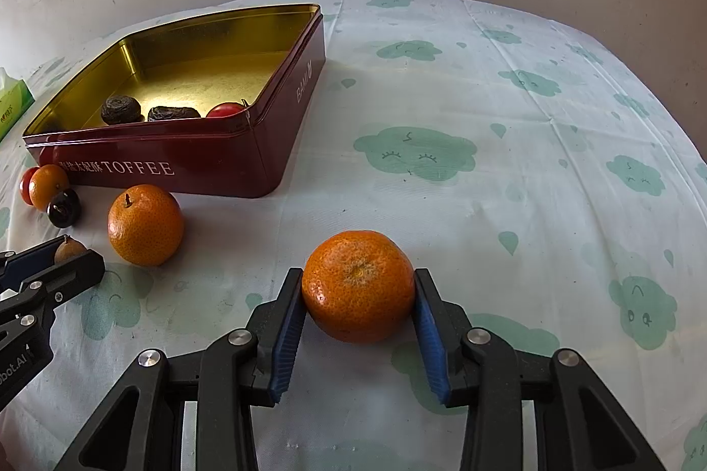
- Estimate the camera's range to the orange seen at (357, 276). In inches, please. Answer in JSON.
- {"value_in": 3.9}
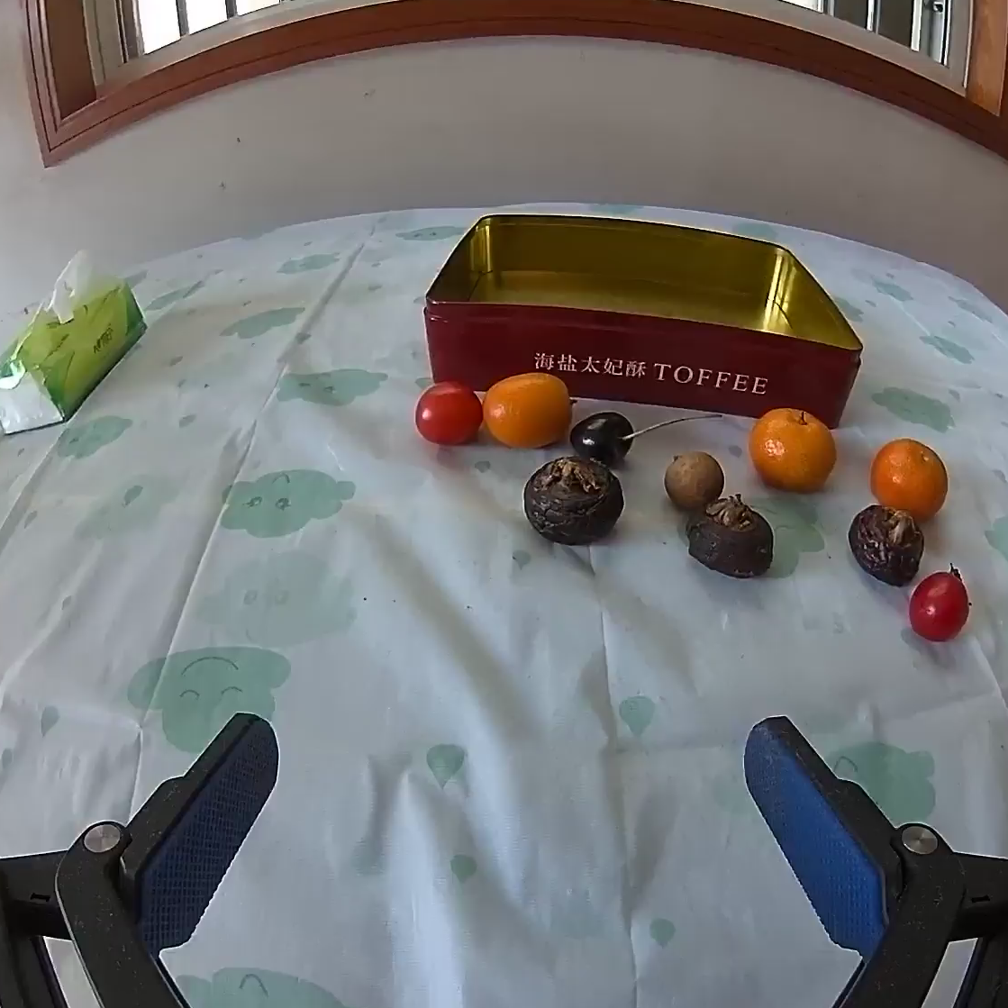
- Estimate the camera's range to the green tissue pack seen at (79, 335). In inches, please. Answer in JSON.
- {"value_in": 12.1}
